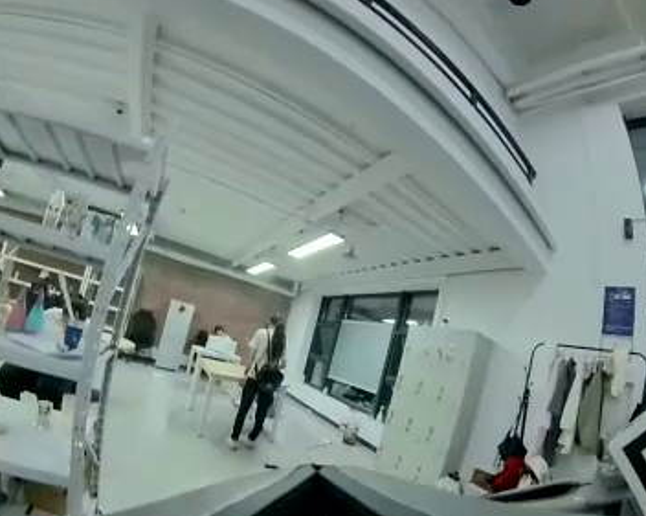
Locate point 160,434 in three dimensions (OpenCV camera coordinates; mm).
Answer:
(-1736, 1757, 2247)

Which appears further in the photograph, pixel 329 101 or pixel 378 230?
pixel 378 230

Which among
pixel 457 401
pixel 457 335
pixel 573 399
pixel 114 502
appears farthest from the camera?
pixel 457 335

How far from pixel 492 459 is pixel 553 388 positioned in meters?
1.13

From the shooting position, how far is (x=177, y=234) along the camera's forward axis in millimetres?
5362

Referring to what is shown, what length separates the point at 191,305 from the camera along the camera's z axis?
5483 mm

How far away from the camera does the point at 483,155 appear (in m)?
1.98

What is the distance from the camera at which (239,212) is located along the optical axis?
3.95m

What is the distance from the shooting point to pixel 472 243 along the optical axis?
3.20 meters

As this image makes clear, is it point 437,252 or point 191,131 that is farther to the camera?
point 437,252

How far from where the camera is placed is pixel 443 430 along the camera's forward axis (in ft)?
7.69

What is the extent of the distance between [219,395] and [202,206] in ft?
10.79

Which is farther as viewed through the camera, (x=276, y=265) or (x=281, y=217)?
(x=276, y=265)

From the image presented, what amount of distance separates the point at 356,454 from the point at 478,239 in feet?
10.45

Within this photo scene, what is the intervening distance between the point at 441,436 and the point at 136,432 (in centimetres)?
318.3

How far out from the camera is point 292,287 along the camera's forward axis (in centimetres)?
610.9

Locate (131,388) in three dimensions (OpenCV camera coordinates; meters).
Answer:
(-2.915, 1.807, 3.334)

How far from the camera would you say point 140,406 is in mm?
2792

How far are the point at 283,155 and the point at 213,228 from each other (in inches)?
103.15

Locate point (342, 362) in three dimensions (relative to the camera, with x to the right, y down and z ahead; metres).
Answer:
(0.390, 2.043, 5.178)

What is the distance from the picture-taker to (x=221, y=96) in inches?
80.62

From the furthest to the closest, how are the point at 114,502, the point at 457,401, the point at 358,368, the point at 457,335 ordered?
the point at 358,368 > the point at 457,335 > the point at 457,401 > the point at 114,502

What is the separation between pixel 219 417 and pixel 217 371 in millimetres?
960
